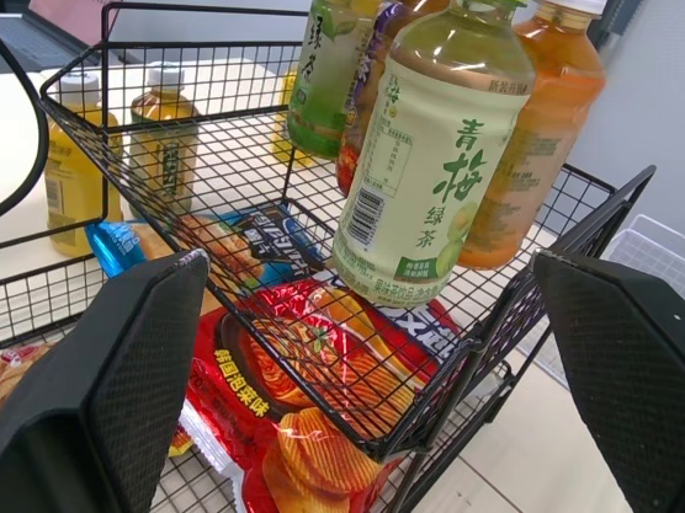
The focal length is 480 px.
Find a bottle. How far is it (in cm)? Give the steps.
Location: (458, 79)
Edges: (378, 94), (502, 148)
Apparent size = √((502 - 378)² + (148 - 94)²) = 135 px
True size ≈ 5.3 cm
Depth = focal length · true size / apparent size = 480 · 5.3 / 135 = 18.8 cm
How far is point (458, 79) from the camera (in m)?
0.172
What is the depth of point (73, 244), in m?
0.402
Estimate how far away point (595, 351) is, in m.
0.080
